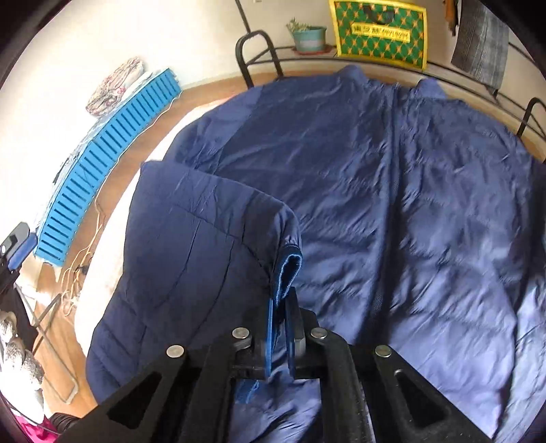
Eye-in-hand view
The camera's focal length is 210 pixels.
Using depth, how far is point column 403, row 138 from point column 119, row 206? about 51.2 cm
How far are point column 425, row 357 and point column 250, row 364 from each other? about 12.1 cm
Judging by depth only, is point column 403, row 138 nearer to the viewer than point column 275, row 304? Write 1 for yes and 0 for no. 0
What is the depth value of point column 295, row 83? about 30.5 cm
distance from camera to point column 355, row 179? about 18.2 cm
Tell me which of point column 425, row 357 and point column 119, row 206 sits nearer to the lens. point column 425, row 357
